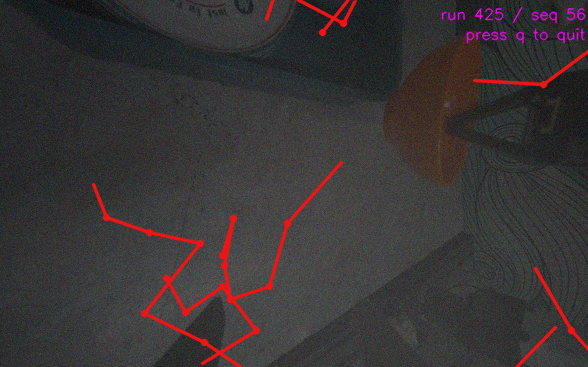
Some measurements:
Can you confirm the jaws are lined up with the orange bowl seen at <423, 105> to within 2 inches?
no
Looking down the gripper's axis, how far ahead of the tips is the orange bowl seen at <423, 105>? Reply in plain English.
Projected onto the approach axis, the distance from the fingertips to the orange bowl seen at <423, 105> comes to 4.1 inches.
